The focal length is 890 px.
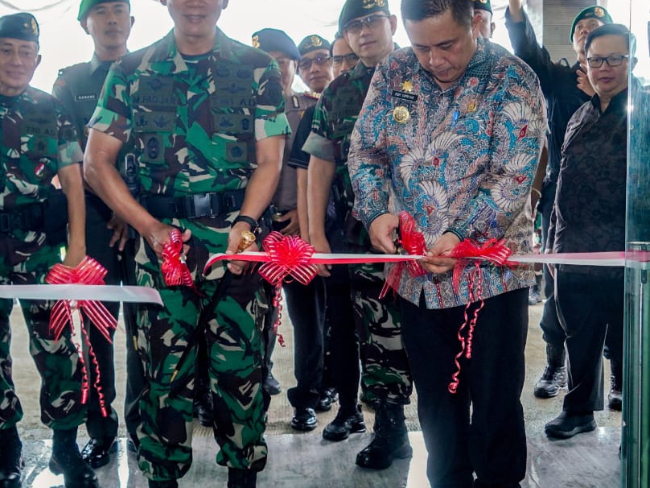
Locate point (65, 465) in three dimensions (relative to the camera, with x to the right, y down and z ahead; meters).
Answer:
(-0.89, 0.76, 2.99)

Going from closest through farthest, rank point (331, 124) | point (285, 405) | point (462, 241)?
point (462, 241) → point (331, 124) → point (285, 405)

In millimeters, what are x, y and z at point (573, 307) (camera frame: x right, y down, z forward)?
(957, 246, 3557)

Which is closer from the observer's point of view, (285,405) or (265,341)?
(265,341)

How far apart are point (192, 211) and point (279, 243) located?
10.2 inches

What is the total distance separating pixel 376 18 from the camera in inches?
136

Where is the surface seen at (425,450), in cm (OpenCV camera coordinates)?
(37, 78, 341)

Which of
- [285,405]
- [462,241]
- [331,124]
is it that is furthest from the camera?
[285,405]

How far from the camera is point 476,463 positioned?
2533mm

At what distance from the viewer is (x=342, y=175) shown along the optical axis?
339 centimetres

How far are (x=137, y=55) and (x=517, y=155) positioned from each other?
1.13 m

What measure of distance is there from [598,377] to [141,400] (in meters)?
2.09

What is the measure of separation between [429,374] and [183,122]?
3.24 ft

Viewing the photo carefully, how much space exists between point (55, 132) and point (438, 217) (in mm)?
1363

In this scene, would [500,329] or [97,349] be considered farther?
[97,349]

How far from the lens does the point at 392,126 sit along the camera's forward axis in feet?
8.29

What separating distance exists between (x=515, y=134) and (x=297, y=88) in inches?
192

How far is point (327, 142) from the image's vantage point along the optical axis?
3205mm

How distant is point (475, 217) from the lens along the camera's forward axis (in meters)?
2.39

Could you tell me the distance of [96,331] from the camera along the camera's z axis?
328 centimetres

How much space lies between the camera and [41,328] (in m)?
2.93

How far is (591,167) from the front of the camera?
3523 mm
